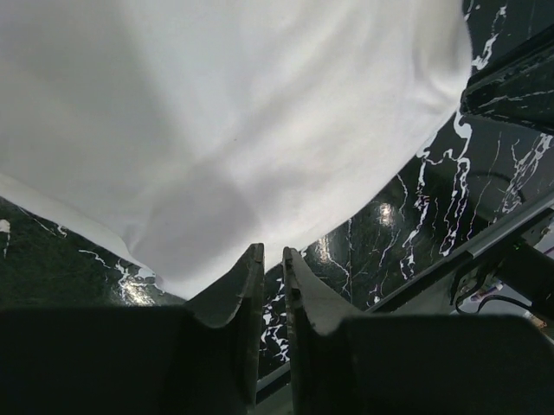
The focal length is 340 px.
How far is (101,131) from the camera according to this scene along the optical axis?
0.143m

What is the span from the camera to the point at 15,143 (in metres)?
0.129

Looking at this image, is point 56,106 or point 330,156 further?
point 330,156

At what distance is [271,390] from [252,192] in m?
0.278

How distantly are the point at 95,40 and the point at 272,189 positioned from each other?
0.096 m

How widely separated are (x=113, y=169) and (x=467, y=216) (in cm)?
35.8

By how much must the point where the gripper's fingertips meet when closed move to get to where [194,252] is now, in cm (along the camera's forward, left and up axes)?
(1.4, 3.9, -0.1)

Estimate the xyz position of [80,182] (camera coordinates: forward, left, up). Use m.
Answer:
(0.148, 0.088, 0.012)

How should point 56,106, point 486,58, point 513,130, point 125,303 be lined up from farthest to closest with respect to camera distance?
point 513,130, point 486,58, point 125,303, point 56,106

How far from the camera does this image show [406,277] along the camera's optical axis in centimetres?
37.5

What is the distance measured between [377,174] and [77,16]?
15.8 centimetres

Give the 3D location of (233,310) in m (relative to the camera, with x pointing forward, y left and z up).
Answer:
(0.077, 0.010, -0.023)

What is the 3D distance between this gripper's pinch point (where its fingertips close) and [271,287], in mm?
117

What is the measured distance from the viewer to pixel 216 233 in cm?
16.6

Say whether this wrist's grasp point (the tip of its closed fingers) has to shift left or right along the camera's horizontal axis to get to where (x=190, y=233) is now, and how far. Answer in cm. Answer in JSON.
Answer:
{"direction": "left", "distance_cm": 4.1}

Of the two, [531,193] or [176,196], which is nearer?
[176,196]

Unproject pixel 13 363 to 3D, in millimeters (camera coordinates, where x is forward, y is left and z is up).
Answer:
(31, 24, -14)

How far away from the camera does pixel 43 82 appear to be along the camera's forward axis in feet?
0.407

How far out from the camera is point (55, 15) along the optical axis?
11.6 centimetres

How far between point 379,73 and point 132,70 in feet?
0.373

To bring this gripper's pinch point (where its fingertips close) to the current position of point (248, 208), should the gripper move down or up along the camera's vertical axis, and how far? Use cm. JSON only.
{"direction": "up", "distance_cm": 2.0}

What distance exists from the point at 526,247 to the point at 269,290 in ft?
1.307

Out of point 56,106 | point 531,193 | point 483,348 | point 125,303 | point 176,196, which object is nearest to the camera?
point 483,348

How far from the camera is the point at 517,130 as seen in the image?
32.2 cm

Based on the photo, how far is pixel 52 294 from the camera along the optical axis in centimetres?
17.1

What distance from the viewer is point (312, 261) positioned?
268 mm

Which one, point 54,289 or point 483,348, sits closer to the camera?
point 483,348
